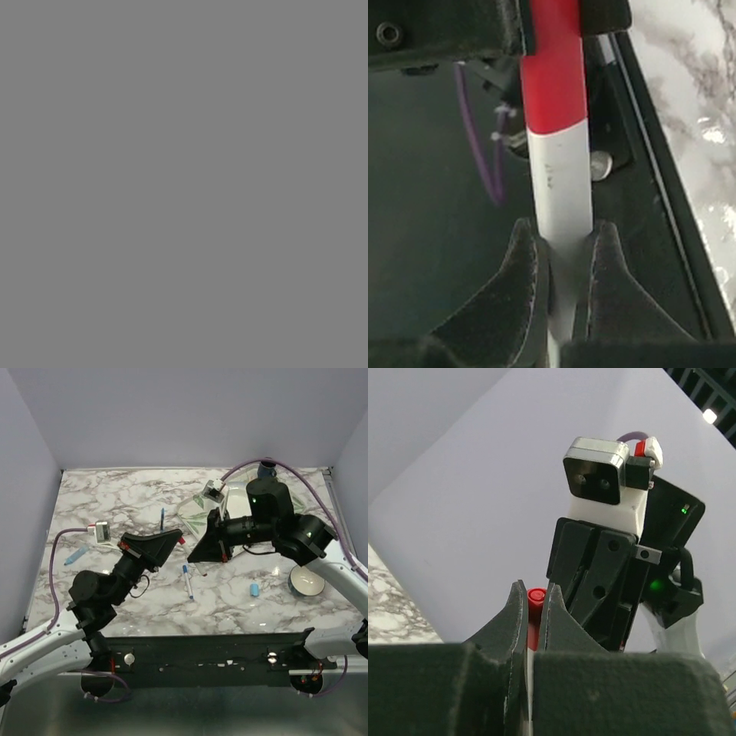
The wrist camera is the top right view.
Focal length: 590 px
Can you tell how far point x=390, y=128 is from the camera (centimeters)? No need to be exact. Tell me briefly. Close to 77 centimetres.
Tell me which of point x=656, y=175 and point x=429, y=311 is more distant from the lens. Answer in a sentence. Point x=429, y=311 is farther.
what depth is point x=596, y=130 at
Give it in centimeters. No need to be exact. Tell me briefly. About 58 centimetres.
